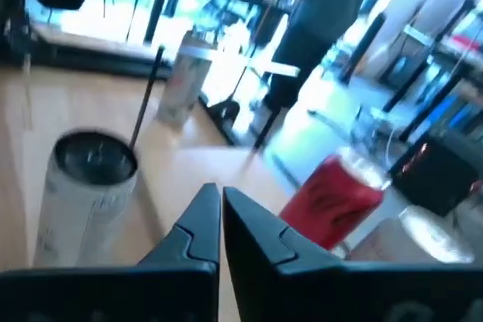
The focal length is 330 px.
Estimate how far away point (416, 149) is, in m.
2.574
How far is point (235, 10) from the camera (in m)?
3.553
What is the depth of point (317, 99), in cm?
366.6
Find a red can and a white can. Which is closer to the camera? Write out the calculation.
Red can: pixel (336, 200), depth ≈ 29.5 cm
White can: pixel (412, 238), depth ≈ 24.9 cm
Depths: 24.9 < 29.5
Closer to the camera: white can
